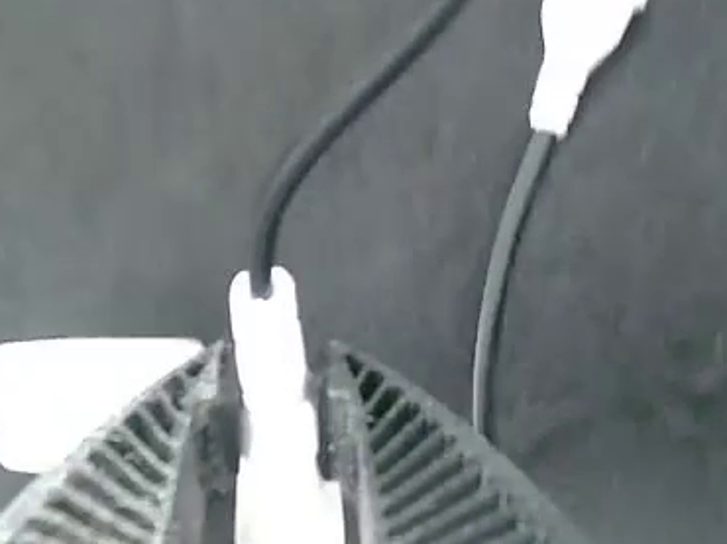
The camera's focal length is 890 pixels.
Question: Tell me how far into the scene the point at 368,28 sits, measured from the camera.
Answer: About 22.6 cm from the camera.

Question: Tell me the distance between the camera and the point at 42,171.
Answer: 23.6 cm, roughly.

Question: Based on this photo, what's the distance between the point at 570,458 and the point at 42,171?
Answer: My estimate is 15.3 cm.

Question: Is the point at 319,8 less than 12 cm from the camera? (yes/no)
Answer: No

